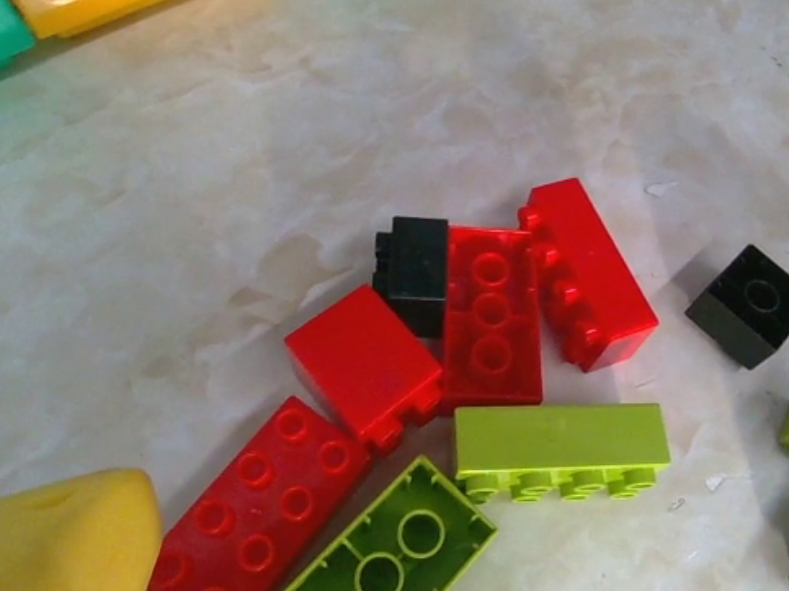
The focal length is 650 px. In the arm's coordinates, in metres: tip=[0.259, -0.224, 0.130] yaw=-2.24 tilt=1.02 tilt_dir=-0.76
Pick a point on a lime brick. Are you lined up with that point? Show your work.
Lime brick: pixel (525, 451)
Going straight down, the gripper lands at: (425, 584)
Error right in the picture ~ 0.026 m
Error up in the picture ~ 0.035 m
Picture right, in the arm's axes = (cos(yaw), sin(yaw)) = (cos(-2.24), sin(-2.24)) = (-0.620, -0.784)
Picture up, in the arm's axes = (-sin(yaw), cos(yaw)) = (0.784, -0.620)
Move = error right * picture right + error up * picture up = 0.026 * (-0.620, -0.784) + 0.035 * (0.784, -0.620) = (0.011, -0.042) m
Goal = tip + move = (0.259, -0.224) + (0.011, -0.042) = (0.270, -0.266) m
Length of the move = sqrt(0.011**2 + (-0.042)**2) = 0.043 m
Lined up (within 0.02 m)? 0.043 >= 0.02, so no
